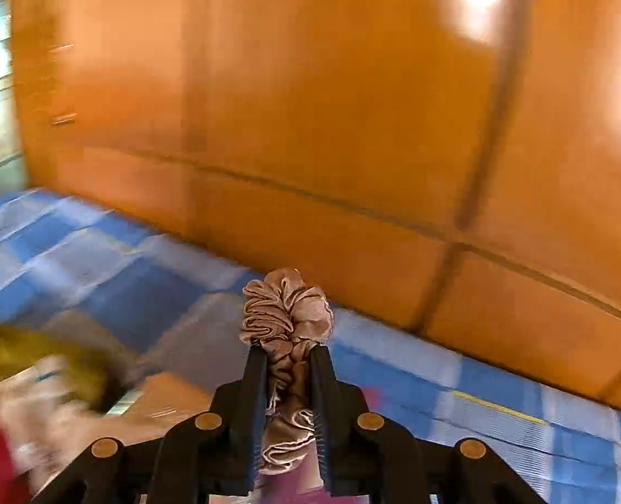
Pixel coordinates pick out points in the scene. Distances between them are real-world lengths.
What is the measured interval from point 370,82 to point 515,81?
0.161 meters

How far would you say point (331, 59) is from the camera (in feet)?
1.111

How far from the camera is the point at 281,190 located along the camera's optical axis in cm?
45.7

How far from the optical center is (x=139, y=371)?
1.155ft

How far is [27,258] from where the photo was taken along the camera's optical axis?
1.580ft

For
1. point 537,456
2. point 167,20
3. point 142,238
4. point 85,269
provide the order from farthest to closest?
point 142,238 > point 85,269 > point 167,20 > point 537,456

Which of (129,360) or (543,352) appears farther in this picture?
(543,352)

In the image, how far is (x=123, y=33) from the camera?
1.340 ft

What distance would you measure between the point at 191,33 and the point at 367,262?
40.7cm

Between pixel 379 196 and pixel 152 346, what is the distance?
34.2 centimetres

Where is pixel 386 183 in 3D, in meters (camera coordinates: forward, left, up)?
(0.394, -0.092, 0.082)

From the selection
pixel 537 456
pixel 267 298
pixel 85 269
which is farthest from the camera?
pixel 85 269

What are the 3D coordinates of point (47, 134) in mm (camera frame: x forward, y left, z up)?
(630, 657, 309)

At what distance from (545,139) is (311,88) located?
0.273 metres

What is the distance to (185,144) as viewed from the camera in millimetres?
481

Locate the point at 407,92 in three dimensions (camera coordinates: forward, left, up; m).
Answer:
(0.327, -0.107, 0.173)

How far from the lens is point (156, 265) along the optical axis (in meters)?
0.510

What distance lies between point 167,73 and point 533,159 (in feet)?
1.637

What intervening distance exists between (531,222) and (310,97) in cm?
30.1

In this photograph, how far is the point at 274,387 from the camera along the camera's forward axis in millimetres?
106

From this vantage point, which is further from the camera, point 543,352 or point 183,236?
point 183,236

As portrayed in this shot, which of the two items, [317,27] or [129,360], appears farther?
[129,360]

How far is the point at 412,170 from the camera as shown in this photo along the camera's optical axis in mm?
372
